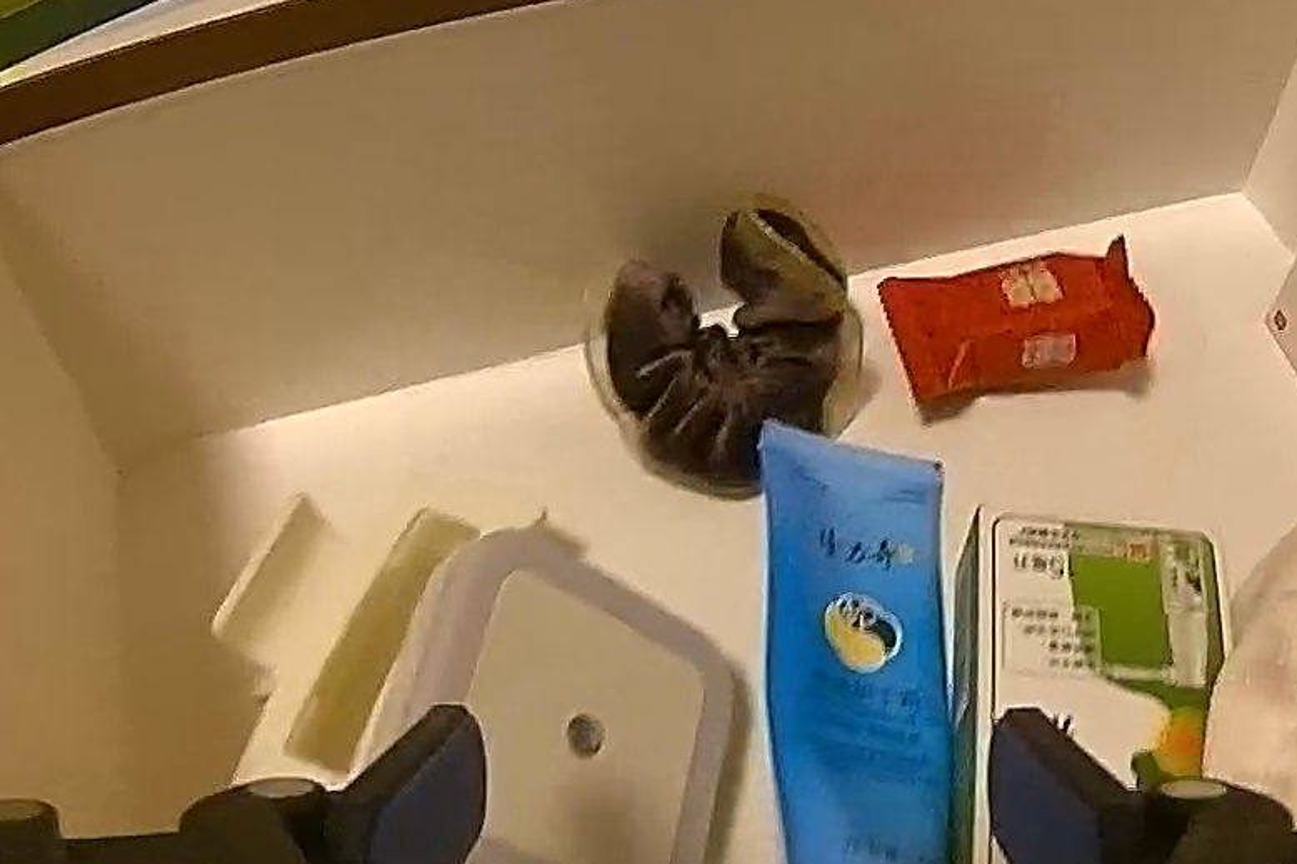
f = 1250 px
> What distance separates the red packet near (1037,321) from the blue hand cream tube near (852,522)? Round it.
0.07 m.
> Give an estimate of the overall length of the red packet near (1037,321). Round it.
0.07 m.
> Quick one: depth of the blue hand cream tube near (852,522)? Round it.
0.28 m.
